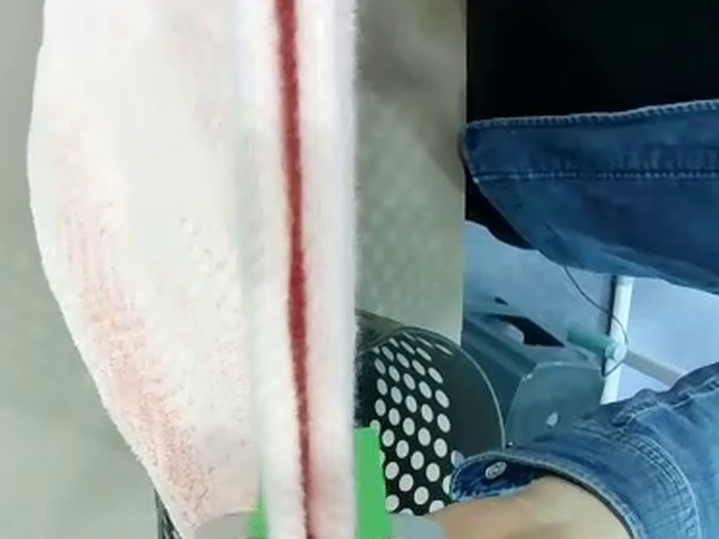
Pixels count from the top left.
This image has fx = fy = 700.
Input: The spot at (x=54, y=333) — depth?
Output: About 51.2 centimetres.
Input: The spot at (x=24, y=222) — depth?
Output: About 48.3 centimetres.
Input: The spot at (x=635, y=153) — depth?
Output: About 45.8 centimetres.
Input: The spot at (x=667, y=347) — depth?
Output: About 221.2 centimetres.
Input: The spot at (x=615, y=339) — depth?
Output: About 206.8 centimetres.
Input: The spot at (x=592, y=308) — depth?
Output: About 206.7 centimetres.
